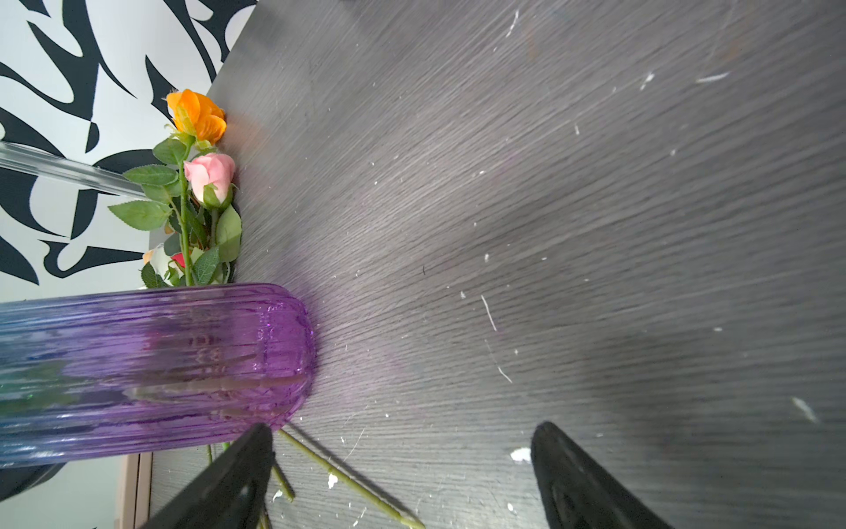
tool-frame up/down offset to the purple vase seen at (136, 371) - 32 mm down
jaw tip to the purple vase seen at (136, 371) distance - 159 mm
